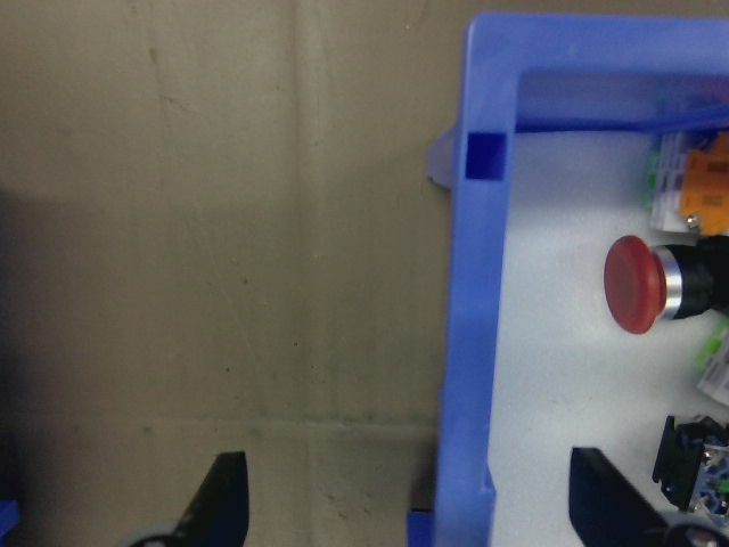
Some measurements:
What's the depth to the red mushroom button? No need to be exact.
~9 inches.

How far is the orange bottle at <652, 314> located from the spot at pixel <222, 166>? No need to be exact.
Not found.

